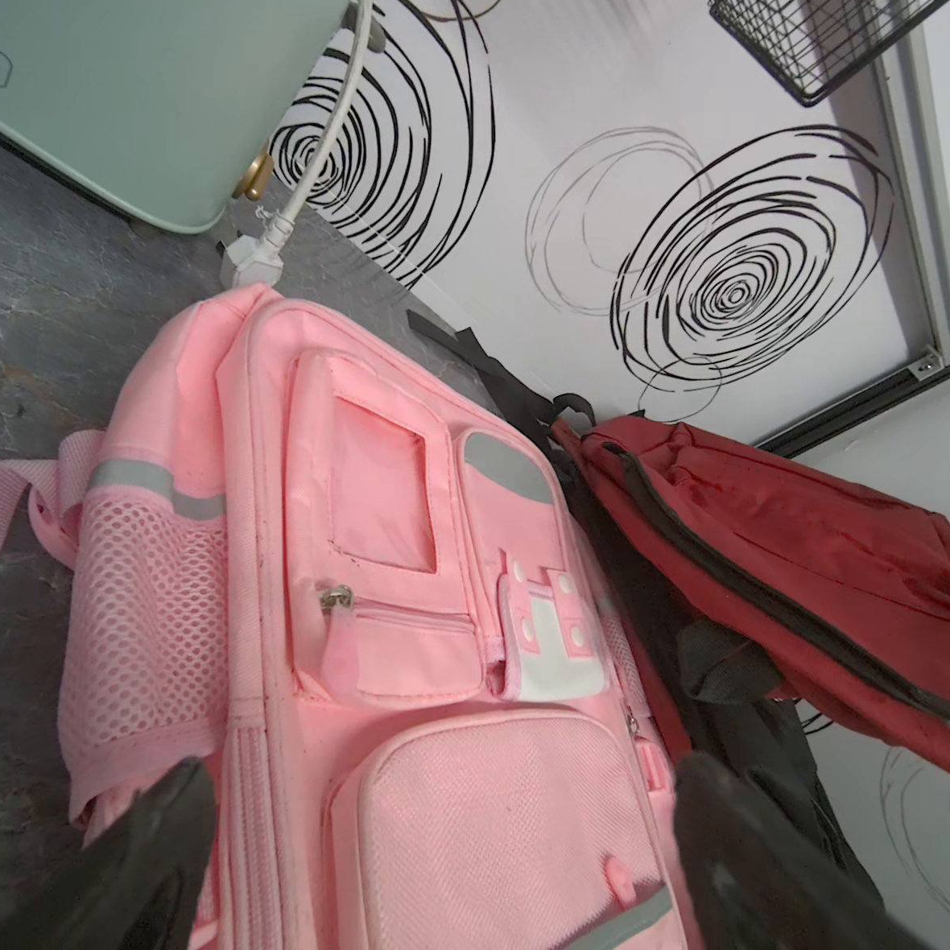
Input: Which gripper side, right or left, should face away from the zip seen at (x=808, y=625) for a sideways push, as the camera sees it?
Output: left
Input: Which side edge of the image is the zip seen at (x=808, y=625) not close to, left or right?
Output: left
